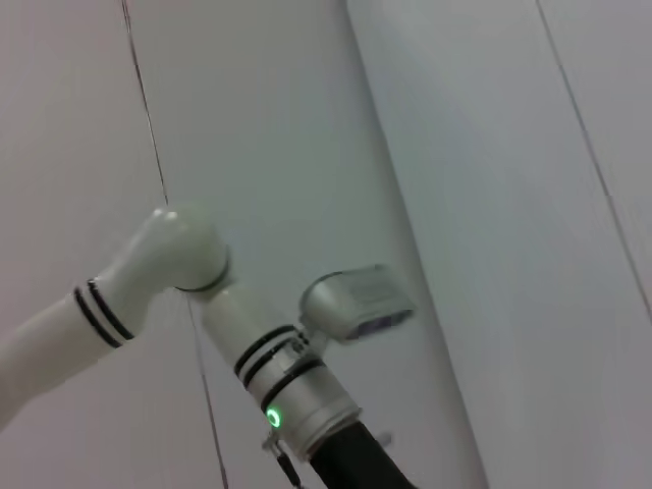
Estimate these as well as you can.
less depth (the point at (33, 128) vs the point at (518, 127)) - the point at (518, 127)
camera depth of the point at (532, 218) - 74.5 centimeters
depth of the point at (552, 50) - 66.7 centimeters
